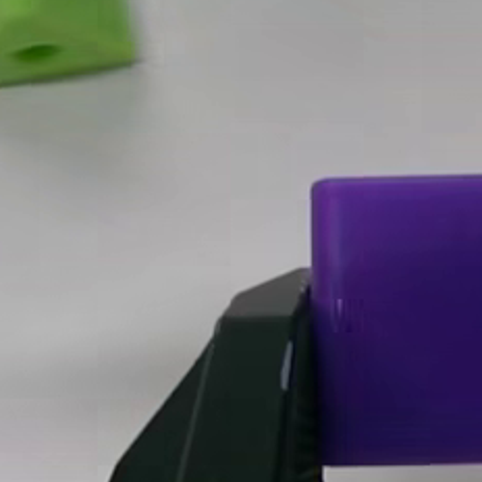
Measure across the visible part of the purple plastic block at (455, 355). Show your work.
Actual span ≈ 2.9 cm
Endpoints: (451, 178), (459, 462)
Span in the image = sqrt((459 - 451)^2 + (462 - 178)^2) = 284 px
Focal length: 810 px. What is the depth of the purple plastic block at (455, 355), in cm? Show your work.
Depth = focal length * actual span / span in the image = 810 * 2.9 / 284 = 8.3 cm
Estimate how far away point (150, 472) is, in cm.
6.5
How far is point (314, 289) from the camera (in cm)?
8.5
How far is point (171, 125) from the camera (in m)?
0.151
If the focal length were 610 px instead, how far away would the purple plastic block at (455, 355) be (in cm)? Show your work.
Depth = focal length * actual span / span in the image = 610 * 2.9 / 284 = 6.2 cm
